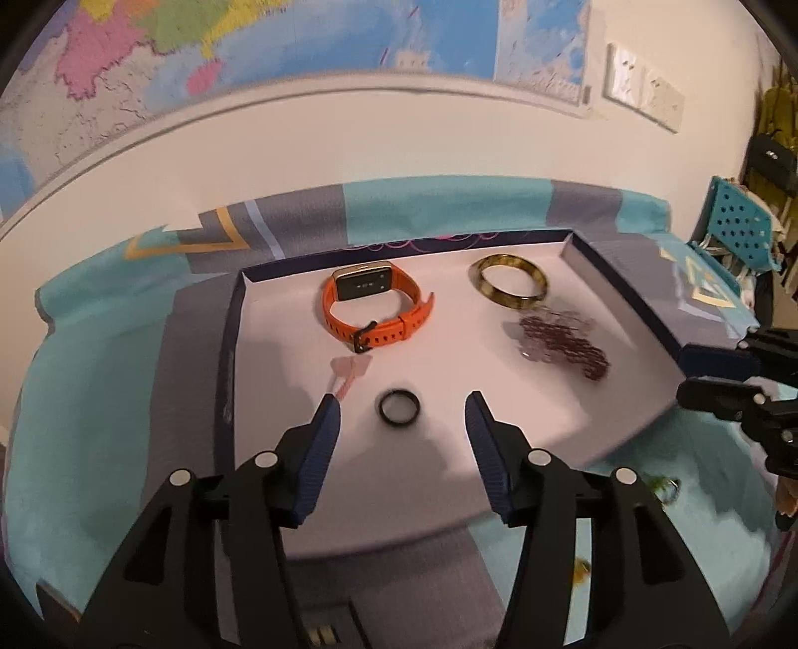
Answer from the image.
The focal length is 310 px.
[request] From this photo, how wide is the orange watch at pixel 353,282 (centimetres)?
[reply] 6.7 cm
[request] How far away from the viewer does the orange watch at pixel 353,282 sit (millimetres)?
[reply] Close to 209 mm.
